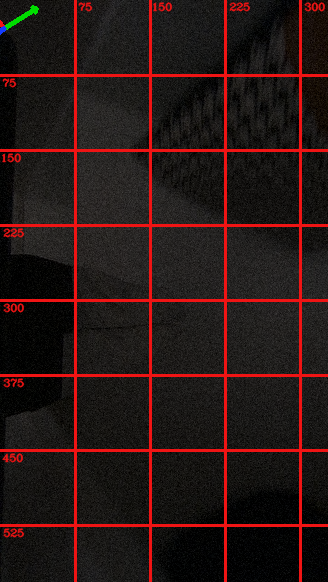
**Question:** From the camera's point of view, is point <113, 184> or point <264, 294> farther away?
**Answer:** Point <264, 294>.

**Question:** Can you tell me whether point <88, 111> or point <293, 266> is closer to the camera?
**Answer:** Point <88, 111>.

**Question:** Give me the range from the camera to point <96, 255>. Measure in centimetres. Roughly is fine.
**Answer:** 38 cm.

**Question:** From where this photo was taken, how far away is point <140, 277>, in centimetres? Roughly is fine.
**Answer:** 41 cm.

